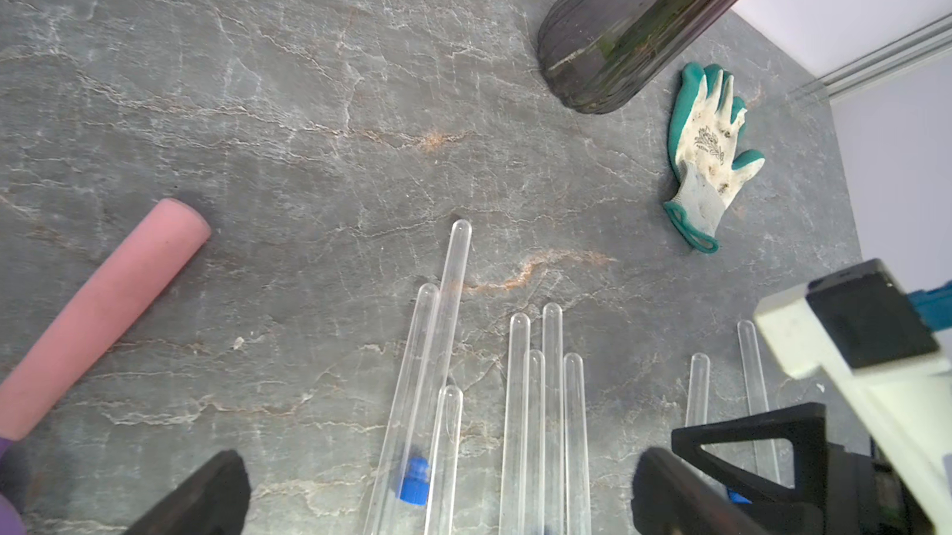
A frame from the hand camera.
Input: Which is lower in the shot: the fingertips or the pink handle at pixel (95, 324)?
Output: The fingertips are lower in the shot.
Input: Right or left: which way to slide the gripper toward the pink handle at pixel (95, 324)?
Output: The answer is left.
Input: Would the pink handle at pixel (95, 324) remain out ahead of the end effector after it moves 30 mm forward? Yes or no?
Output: Yes
